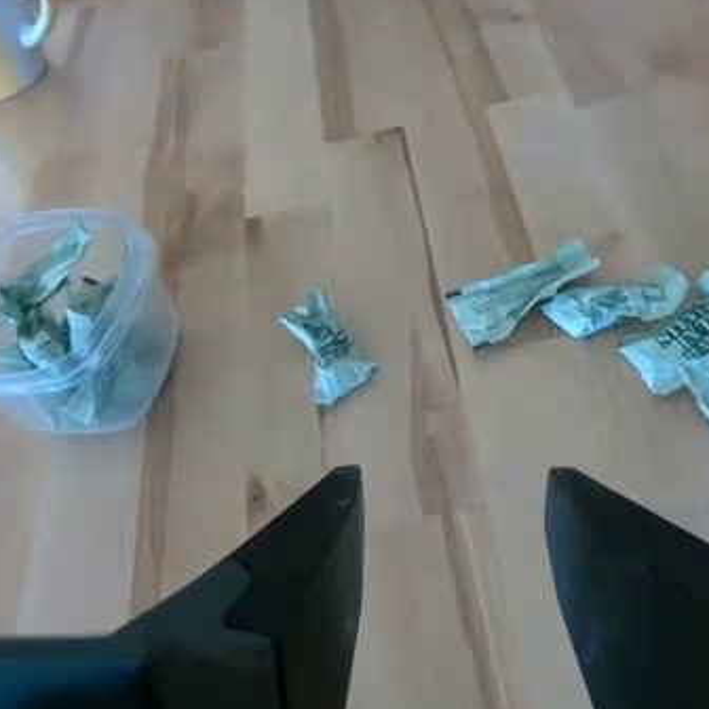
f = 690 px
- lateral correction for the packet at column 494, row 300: 30mm right.
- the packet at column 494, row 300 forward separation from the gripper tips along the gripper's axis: 178mm.
